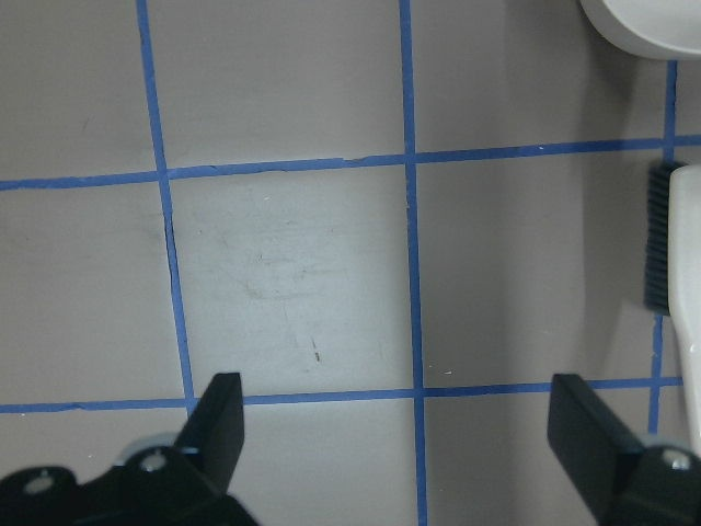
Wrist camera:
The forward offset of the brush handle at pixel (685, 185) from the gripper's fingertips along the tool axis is 29.2 cm.
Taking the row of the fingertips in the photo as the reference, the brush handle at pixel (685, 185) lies above it.
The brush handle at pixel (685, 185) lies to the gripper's right.
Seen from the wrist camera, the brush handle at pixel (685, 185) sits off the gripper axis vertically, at 4.5 cm up.
